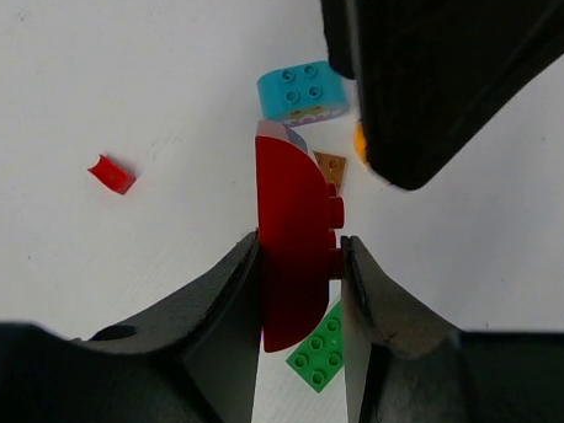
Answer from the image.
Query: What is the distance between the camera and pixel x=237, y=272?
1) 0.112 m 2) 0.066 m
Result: 1
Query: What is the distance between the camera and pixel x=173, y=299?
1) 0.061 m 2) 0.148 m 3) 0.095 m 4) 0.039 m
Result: 3
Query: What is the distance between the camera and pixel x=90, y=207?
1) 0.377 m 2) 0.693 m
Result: 1
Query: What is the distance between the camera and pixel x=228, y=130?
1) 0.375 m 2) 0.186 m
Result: 1
